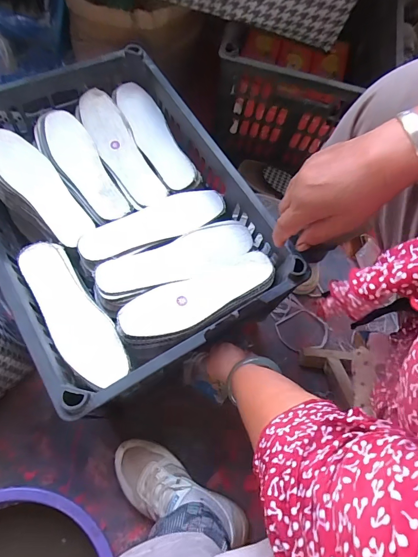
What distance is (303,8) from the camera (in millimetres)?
581

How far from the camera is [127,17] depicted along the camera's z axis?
0.62m

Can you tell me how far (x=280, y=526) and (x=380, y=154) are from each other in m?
0.27

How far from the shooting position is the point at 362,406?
1.347 ft

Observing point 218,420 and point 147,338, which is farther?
point 218,420

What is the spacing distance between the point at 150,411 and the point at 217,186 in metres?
0.42

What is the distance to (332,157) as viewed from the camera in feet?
0.95

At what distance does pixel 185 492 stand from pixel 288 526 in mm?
325

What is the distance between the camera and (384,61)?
0.98 m

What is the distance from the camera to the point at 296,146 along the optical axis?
77.0cm

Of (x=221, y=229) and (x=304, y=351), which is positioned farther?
(x=304, y=351)

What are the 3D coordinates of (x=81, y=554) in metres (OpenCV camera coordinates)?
(-0.183, 0.397, 0.483)

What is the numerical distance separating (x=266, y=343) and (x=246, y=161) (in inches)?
17.10

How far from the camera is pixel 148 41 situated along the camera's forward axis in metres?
0.67

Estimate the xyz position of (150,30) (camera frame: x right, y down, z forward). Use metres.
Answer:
(-0.113, -0.477, 0.647)

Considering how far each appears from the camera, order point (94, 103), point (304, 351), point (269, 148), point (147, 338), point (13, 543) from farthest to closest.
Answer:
point (269, 148) > point (304, 351) > point (94, 103) > point (13, 543) > point (147, 338)

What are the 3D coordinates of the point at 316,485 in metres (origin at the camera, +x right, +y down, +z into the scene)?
(0.065, 0.125, 0.203)

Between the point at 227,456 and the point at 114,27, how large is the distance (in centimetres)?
83.7

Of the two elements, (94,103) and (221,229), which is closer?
(221,229)

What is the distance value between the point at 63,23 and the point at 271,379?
762 millimetres

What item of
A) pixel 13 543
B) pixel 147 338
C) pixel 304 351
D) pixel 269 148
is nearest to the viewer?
pixel 147 338

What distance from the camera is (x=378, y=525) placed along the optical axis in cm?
14.0

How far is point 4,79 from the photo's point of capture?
0.69m
